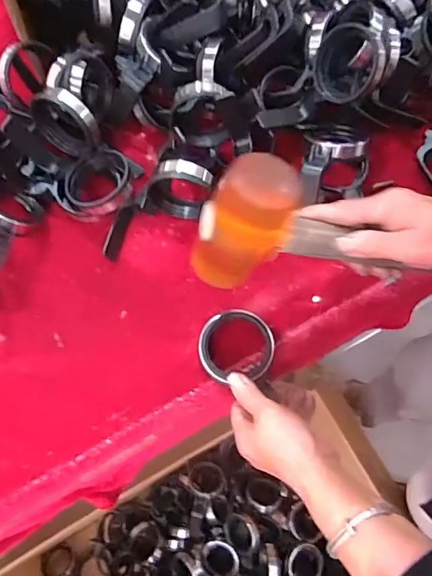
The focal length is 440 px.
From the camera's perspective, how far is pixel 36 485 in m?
0.40

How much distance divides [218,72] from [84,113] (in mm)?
183

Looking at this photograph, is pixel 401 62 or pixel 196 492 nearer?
pixel 401 62

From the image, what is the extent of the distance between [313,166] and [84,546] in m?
0.97

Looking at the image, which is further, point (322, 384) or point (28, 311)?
point (322, 384)

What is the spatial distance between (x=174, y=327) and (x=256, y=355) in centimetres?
8.8

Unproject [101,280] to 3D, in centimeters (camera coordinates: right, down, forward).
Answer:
(-12.2, -0.8, 47.0)

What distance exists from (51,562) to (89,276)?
2.639 feet

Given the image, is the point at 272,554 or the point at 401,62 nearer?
the point at 401,62

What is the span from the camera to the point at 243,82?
0.53 meters

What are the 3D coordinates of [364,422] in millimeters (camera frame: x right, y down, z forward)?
(335, 303, 991)

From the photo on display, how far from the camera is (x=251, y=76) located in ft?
1.72

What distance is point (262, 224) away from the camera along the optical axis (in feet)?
1.01

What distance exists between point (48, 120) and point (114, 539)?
0.85m

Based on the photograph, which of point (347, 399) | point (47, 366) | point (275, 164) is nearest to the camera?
point (275, 164)

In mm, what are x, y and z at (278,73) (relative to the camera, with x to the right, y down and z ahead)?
(73, -250, 512)

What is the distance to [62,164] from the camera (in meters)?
0.48

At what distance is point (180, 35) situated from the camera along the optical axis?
19.14 inches

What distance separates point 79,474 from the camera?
399mm

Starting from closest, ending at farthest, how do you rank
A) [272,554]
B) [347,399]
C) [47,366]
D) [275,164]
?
1. [275,164]
2. [47,366]
3. [272,554]
4. [347,399]

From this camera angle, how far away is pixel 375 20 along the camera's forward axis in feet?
1.49

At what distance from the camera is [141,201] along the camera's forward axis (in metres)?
0.47

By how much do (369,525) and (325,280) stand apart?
0.23m
